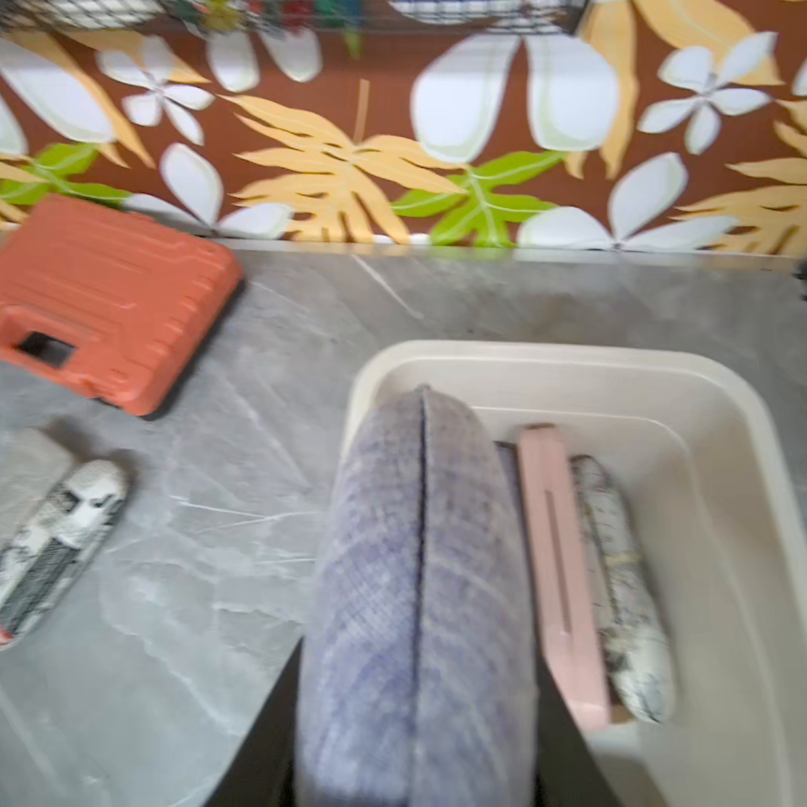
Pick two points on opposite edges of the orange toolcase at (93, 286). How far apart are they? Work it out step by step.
Actual size ≈ 19.3 cm
Edge pixels: (52, 380), (127, 212)
Size in the image = √((127 − 52)² + (380 − 212)²) = 184 px
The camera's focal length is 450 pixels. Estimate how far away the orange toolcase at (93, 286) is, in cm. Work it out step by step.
Depth = focal length × actual size ÷ size in the image = 450 × 19.3 ÷ 184 = 47.2 cm
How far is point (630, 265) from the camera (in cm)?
52.4
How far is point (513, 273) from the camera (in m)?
0.522
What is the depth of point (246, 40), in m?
0.398
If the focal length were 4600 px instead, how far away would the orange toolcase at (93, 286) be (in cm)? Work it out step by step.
Depth = focal length × actual size ÷ size in the image = 4600 × 19.3 ÷ 184 = 482.5 cm
